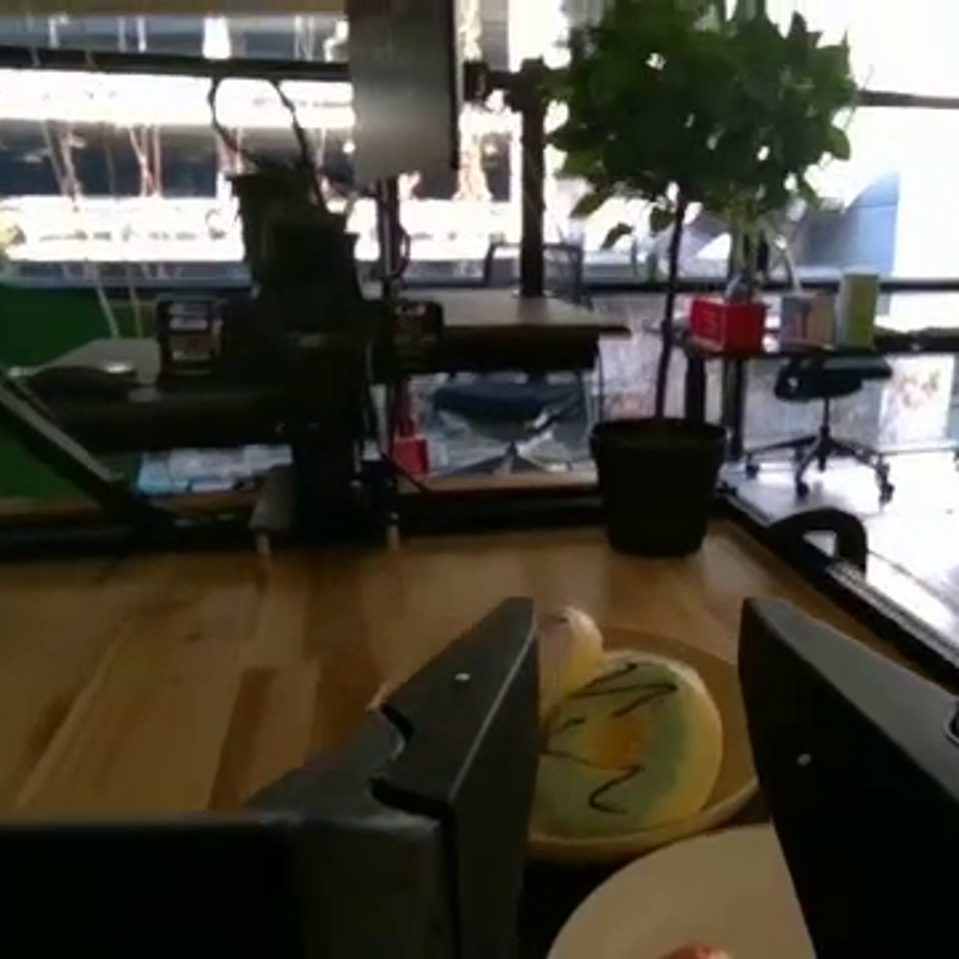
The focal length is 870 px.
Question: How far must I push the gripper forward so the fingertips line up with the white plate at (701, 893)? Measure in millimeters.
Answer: 152 mm

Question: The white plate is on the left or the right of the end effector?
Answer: right

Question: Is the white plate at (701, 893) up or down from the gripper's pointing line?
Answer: down

